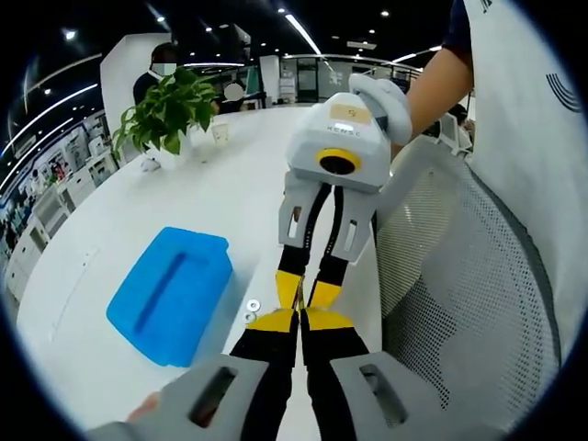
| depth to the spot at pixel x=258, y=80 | 1.367 m |
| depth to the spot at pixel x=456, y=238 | 0.175 m |
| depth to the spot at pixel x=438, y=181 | 0.214 m |
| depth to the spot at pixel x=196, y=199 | 0.392 m |
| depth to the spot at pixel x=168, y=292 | 0.214 m |
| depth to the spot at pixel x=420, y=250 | 0.227 m |
